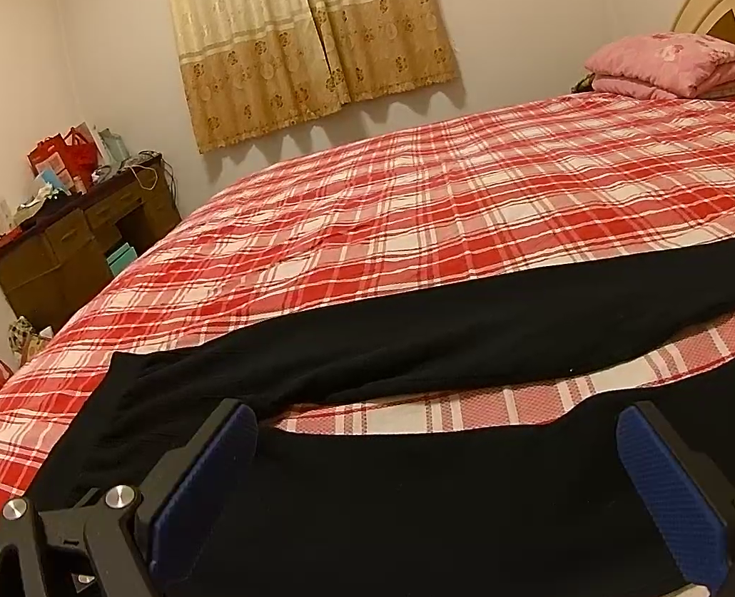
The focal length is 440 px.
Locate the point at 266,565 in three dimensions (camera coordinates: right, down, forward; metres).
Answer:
(-0.067, 0.162, 0.227)

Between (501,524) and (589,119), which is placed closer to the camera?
(501,524)

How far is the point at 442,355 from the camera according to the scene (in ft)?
1.098

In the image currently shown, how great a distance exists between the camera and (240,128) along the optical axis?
2272mm

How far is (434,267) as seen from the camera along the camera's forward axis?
494mm

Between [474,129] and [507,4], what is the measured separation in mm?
1331

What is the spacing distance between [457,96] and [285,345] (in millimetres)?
2136

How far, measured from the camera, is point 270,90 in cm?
215.7

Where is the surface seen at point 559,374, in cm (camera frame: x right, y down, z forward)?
(13.3, 5.5, 28.3)

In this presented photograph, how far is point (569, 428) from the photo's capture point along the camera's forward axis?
0.767 feet

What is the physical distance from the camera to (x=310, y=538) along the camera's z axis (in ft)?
0.763

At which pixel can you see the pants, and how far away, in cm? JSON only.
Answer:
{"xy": [467, 326], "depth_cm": 35.0}

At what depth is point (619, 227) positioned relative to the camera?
44.3 centimetres

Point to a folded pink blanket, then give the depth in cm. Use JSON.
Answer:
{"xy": [673, 63], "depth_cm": 88.8}

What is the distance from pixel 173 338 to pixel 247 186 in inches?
35.51

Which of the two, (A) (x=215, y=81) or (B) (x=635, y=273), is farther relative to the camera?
(A) (x=215, y=81)

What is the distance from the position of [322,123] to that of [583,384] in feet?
7.527

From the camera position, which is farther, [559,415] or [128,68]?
[128,68]

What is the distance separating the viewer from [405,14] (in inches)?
75.36
